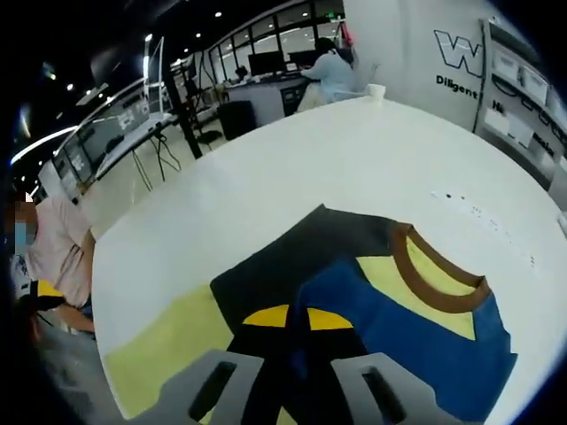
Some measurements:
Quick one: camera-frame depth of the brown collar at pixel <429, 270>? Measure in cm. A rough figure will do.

16 centimeters.

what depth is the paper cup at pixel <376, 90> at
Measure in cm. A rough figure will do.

54 centimeters.

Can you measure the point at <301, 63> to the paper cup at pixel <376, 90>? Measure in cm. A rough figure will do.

186 centimeters.

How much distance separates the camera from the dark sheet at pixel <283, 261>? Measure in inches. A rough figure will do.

7 inches.

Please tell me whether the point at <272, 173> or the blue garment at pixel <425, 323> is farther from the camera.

The point at <272, 173>.

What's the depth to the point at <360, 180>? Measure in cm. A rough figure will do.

27 centimeters.

